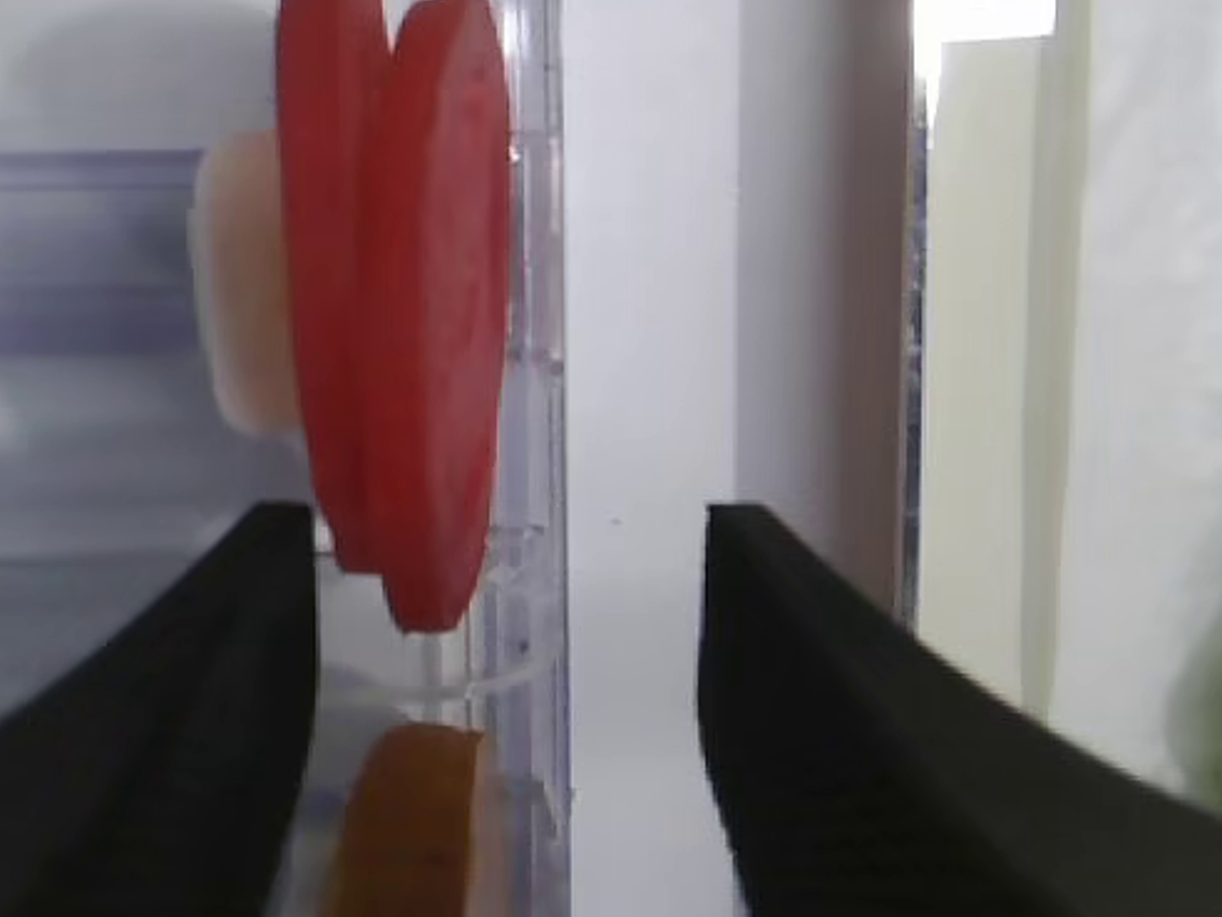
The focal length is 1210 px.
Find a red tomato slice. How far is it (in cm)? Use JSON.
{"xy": [435, 205], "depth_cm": 13.1}
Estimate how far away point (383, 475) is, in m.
0.13
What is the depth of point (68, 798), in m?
0.07
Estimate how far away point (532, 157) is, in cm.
20.6
